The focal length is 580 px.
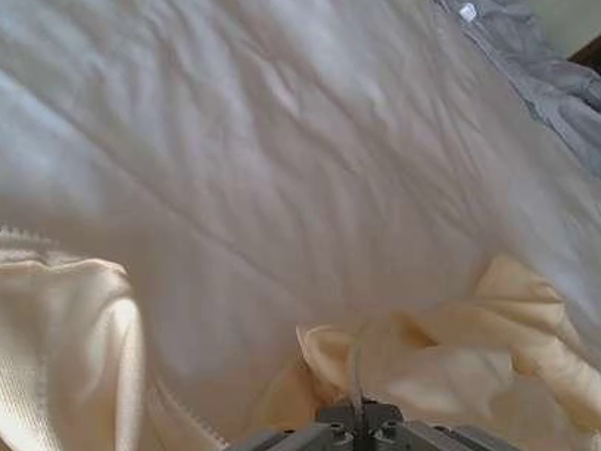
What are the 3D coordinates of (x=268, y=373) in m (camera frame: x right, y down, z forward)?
(-0.015, 0.072, 0.277)

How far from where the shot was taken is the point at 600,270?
0.759m

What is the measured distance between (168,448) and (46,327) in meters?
0.064

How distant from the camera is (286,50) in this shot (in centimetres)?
47.9

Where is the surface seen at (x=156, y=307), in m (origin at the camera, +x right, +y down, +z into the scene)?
(-0.062, 0.036, 0.251)

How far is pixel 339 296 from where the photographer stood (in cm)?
34.2

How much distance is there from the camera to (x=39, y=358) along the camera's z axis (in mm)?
182

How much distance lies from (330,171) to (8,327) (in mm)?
259

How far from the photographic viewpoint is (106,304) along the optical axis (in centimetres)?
20.9

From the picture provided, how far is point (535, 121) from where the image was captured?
39.63 inches

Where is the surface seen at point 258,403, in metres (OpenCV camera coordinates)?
(-0.020, 0.083, 0.265)

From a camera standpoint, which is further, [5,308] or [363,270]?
[363,270]

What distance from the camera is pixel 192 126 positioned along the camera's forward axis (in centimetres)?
33.0

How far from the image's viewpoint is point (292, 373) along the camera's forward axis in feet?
0.920

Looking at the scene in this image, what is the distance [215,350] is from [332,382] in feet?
0.182

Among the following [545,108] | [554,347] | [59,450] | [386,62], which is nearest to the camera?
[59,450]

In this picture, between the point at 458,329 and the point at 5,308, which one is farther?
the point at 458,329

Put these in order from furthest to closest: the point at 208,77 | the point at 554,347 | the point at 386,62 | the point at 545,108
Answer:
1. the point at 545,108
2. the point at 386,62
3. the point at 554,347
4. the point at 208,77

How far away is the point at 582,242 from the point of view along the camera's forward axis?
764mm

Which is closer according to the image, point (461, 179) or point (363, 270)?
point (363, 270)

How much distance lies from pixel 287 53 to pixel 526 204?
37.5 centimetres
